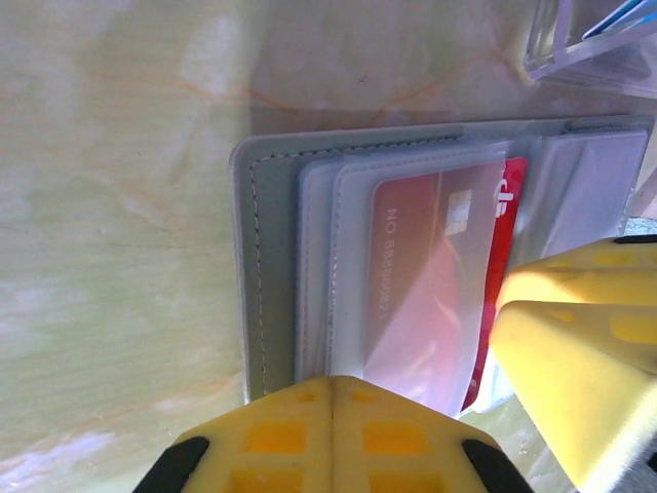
What's the camera depth reading for point (350, 55)?
Options: 8 centimeters | 2 centimeters | 16 centimeters | 4 centimeters
8 centimeters
From the camera's viewpoint, is point (499, 186) closer in than point (329, 197)?
Options: Yes | No
No
I need to know if point (189, 252) is closer than 4 centimeters to the camera.
Options: No | Yes
No
Estimate the camera's range to point (551, 252).
Options: 13 centimeters | 28 centimeters | 6 centimeters
13 centimeters
Report the depth value at point (352, 109).
Options: 2 centimeters | 4 centimeters | 17 centimeters | 8 centimeters
8 centimeters
Please tell me the depth of point (571, 337) as seen from the camera.
Options: 16 centimeters | 8 centimeters
8 centimeters
How far apart, point to point, are point (499, 186) and point (189, 252)?
Options: 2 centimeters | 4 centimeters | 8 centimeters
8 centimeters
